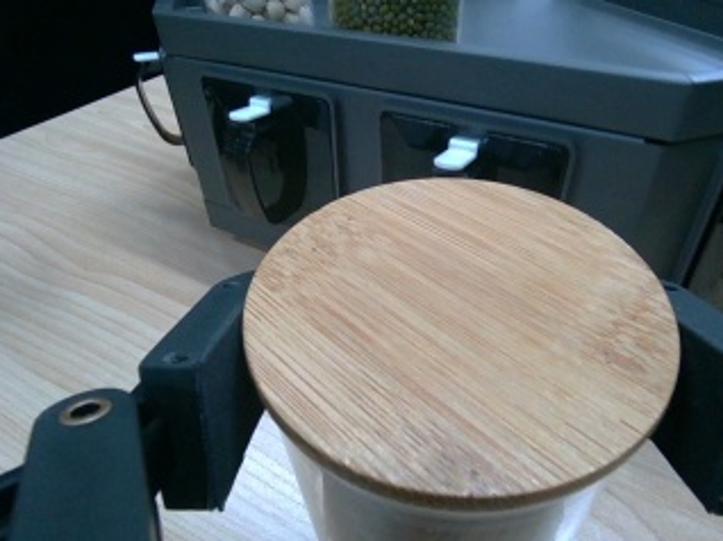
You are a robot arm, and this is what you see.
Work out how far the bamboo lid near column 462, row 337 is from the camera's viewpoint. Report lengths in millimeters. Approx. 61 mm.
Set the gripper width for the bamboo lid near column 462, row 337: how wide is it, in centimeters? Approx. 5.3 cm.
